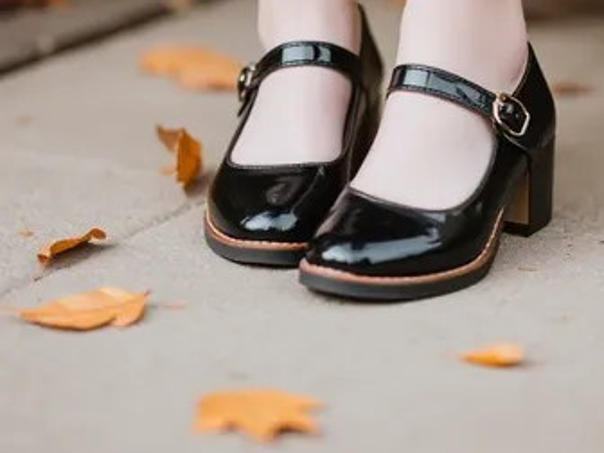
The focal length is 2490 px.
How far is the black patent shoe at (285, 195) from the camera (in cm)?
179.8
